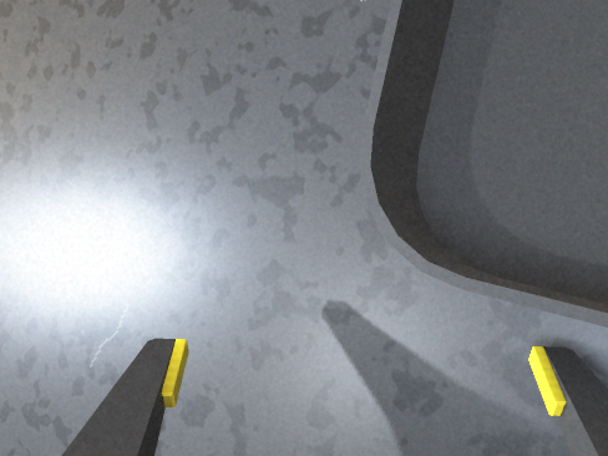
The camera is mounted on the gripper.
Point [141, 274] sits 19 cm from the camera.
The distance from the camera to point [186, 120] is 18 cm.
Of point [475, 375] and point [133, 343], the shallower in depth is point [475, 375].
